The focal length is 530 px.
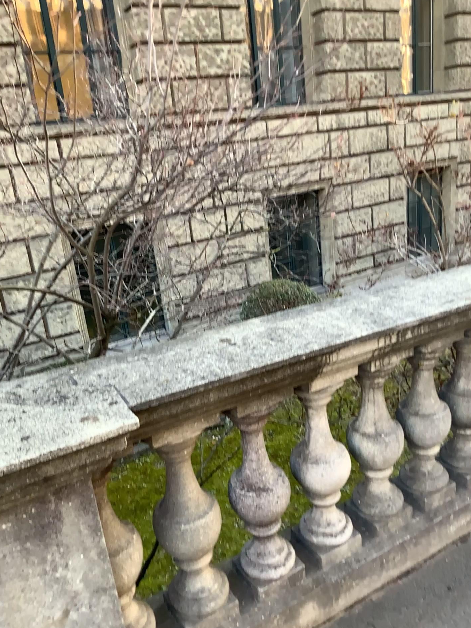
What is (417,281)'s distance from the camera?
1943 mm

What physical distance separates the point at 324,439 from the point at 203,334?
1.84 ft

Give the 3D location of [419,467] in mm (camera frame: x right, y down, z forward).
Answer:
(704, 587, 2045)

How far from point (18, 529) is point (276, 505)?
2.65 ft

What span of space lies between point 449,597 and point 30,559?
1.48 meters

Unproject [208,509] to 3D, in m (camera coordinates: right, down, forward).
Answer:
(-0.08, 0.57, 1.54)

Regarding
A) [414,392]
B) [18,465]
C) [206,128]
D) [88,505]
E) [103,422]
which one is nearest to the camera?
[18,465]

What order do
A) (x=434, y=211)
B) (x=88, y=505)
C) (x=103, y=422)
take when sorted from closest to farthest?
(x=103, y=422), (x=88, y=505), (x=434, y=211)

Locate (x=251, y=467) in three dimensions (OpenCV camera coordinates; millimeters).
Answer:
(50, 481, 1674)

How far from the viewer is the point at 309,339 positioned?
58.6 inches

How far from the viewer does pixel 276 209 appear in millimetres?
2337

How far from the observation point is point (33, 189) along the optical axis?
1778 millimetres

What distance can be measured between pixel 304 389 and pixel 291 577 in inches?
25.8

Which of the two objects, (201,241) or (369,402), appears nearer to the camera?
(201,241)

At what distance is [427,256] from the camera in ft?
9.79

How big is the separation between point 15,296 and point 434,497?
1839 mm

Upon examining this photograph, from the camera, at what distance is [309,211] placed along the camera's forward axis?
235 centimetres

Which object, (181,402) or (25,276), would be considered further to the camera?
(25,276)

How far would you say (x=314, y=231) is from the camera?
93.9 inches

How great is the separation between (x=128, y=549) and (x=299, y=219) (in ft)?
5.04

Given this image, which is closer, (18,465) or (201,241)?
(18,465)

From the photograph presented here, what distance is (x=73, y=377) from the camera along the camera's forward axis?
1.32 metres

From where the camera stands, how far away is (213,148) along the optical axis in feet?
6.01
